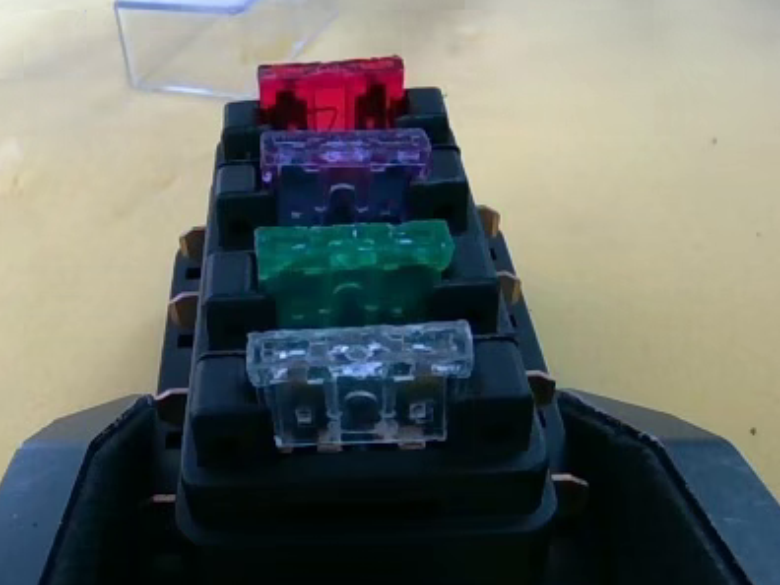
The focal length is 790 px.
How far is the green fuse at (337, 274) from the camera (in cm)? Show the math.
Actual size ≈ 2.0 cm
Edge pixels: (258, 278), (441, 271)
Size in pixels = √((441 - 258)² + (278 - 271)²) = 183 px
Distance from the camera = focal length × actual size / size in pixels = 790 × 2.0 / 183 = 8.6 cm
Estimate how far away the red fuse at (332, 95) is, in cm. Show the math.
Actual size ≈ 2.2 cm
Edge pixels: (260, 101), (403, 91)
Size in pixels = √((403 - 260)² + (101 - 91)²) = 143 px
Distance from the camera = focal length × actual size / size in pixels = 790 × 2.2 / 143 = 12.2 cm
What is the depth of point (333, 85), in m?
0.12
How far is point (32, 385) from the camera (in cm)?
12.6
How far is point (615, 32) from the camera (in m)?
0.20
